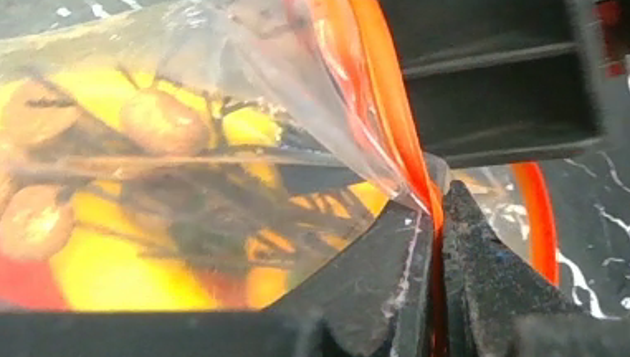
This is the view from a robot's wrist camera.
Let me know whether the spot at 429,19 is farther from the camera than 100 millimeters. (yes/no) Yes
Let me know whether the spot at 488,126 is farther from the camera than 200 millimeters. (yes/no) No
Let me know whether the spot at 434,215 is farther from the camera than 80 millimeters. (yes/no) Yes
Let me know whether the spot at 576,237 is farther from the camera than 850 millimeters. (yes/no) No
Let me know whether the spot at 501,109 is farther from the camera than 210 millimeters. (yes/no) No
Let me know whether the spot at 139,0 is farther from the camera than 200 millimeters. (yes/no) Yes
